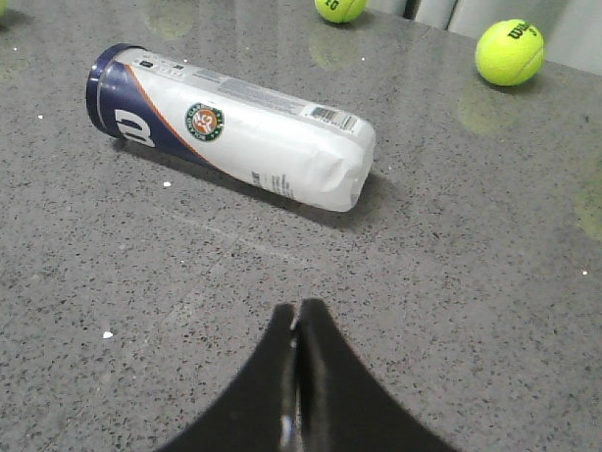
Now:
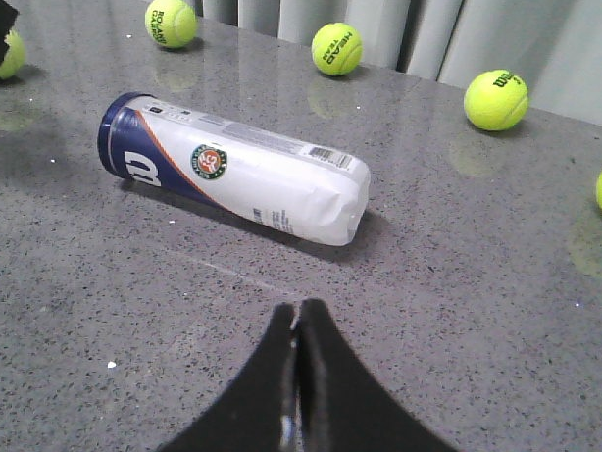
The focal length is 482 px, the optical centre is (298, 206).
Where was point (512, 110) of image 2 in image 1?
[526, 63]
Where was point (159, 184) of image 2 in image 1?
[152, 145]
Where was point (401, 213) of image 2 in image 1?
[406, 175]
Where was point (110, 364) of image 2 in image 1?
[105, 334]
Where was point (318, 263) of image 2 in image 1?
[319, 229]
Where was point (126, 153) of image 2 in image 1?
[117, 111]
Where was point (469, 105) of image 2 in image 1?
[481, 57]
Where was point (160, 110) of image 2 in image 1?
[151, 64]
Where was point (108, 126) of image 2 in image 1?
[96, 82]
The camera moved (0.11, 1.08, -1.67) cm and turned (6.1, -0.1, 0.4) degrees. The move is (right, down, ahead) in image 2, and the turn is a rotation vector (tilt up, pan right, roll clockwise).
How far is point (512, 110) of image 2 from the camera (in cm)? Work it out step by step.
Same point in image 1: (526, 63)
Lens distortion: small
Without the rotation = (526, 63) rotated by (-6.1, 0.1, -0.4) degrees = (520, 116)
Parallax in x = 520 - 512 = 8 px, too small to triangulate
Depth by eye ≈ 52.5 cm
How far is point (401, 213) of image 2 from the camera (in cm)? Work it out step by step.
Same point in image 1: (406, 175)
Lens distortion: small
Without the rotation = (406, 175) rotated by (-6.1, 0.1, -0.4) degrees = (407, 226)
Parallax in y = 226 - 213 = 13 px
Pixels from centre = 226 - 206 = 20 px
Depth = (focal length * move down - pixels from centre * move ahead) / parallax = (482 * 1.08 - 20 * (-1.67)) / 13 = (520.56 - (-33.4)) / 13 = 553.96 / 13 = 42.6 cm
